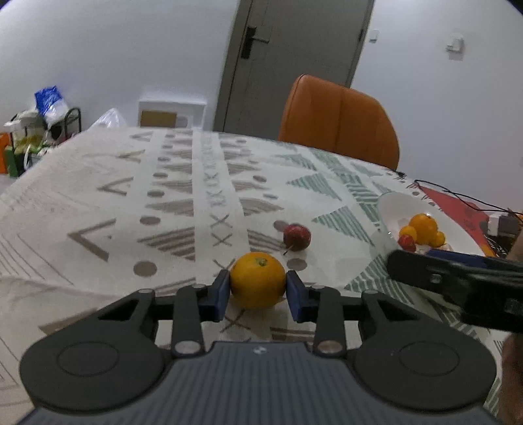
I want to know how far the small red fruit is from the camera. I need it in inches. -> 8.4 inches
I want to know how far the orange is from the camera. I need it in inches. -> 5.4 inches
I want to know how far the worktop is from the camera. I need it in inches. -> 8.0 inches
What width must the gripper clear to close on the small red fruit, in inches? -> 1.0 inches
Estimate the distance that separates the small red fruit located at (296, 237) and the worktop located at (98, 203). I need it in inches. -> 7.7 inches
